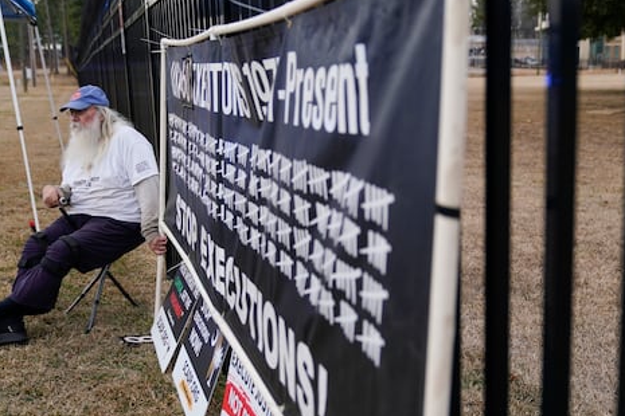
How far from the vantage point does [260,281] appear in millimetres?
2143

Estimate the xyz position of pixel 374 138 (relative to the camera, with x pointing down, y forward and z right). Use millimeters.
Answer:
(-120, 1315, 107)

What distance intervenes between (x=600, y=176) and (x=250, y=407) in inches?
292

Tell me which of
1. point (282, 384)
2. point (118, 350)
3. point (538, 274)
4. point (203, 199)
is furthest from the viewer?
point (538, 274)

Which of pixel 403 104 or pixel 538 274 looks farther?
pixel 538 274

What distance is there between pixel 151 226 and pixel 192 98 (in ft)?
4.11

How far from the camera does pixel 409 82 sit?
3.90 ft

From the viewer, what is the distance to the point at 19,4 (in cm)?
779

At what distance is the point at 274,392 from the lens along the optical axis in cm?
202

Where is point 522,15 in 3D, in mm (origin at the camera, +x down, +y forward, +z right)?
(-10691, 41769, 11621)

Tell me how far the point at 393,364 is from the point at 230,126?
52.7 inches

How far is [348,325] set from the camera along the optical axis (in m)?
1.47

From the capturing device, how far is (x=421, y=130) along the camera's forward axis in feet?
3.78

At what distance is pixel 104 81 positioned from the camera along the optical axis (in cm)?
1600

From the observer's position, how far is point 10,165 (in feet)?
37.8

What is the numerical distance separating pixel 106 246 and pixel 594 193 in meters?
5.39

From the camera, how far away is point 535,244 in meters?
5.63

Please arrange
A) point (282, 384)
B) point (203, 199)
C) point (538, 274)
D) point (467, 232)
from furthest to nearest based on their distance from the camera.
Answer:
point (467, 232), point (538, 274), point (203, 199), point (282, 384)

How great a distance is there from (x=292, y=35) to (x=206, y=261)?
1.32 metres

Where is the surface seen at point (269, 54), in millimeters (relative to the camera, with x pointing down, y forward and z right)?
(-398, 1966, -111)

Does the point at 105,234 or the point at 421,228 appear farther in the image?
the point at 105,234

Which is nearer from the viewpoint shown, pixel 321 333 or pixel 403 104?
pixel 403 104

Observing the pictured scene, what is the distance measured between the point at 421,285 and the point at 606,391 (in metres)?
2.45
